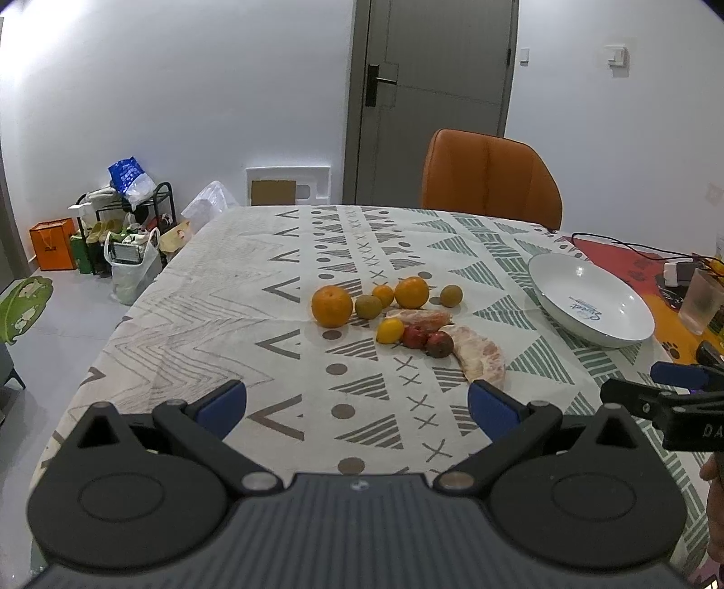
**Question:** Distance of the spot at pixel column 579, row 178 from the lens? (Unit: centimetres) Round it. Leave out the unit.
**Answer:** 108

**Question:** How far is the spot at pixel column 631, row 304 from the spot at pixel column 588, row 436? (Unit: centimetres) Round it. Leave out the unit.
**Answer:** 46

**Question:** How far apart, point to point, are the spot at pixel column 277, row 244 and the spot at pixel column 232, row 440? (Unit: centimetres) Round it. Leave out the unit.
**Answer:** 32

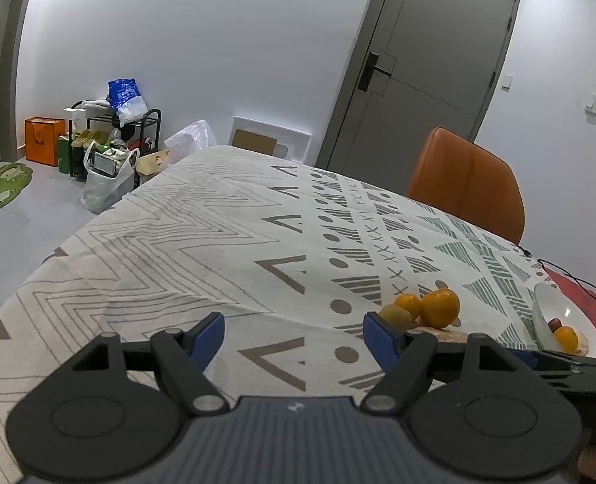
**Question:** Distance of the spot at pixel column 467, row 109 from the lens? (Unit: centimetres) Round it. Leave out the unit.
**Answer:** 142

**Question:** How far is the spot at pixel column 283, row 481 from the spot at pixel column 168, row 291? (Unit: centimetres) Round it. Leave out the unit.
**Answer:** 17

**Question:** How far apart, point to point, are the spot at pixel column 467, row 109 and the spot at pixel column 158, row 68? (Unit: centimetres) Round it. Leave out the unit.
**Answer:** 185

